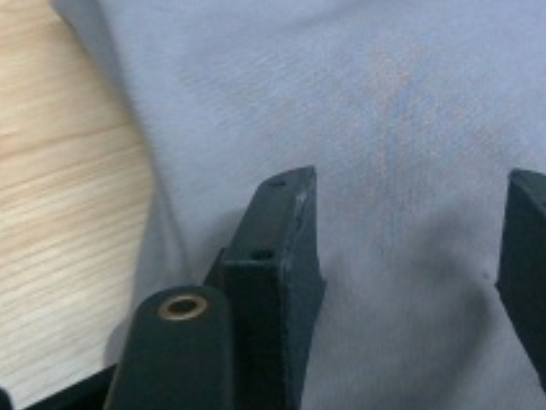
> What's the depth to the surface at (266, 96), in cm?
13.2
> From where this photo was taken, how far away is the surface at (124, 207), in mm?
155
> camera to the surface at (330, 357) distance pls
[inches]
4.0
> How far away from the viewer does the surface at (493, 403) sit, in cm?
9.9
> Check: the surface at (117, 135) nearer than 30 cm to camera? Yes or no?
yes
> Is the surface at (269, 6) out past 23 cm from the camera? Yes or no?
no
